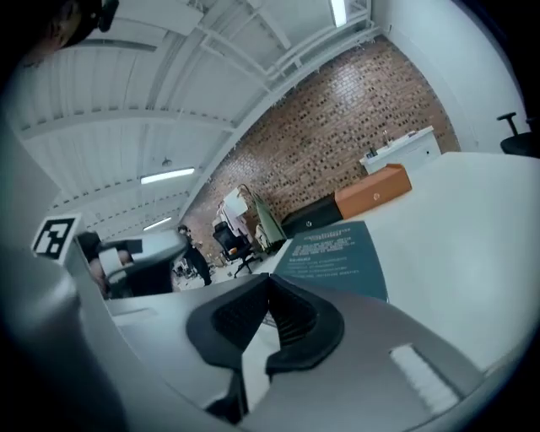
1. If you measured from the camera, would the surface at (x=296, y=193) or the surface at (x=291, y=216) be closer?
The surface at (x=291, y=216) is closest.
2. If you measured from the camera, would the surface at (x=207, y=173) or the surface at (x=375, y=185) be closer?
The surface at (x=375, y=185) is closest.
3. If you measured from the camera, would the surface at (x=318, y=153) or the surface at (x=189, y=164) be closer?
The surface at (x=318, y=153) is closest.
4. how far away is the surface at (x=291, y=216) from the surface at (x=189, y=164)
About 3.41 metres.
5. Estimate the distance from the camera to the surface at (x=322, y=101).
About 1.52 metres.
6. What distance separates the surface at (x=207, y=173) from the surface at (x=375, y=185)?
My estimate is 3.73 metres.
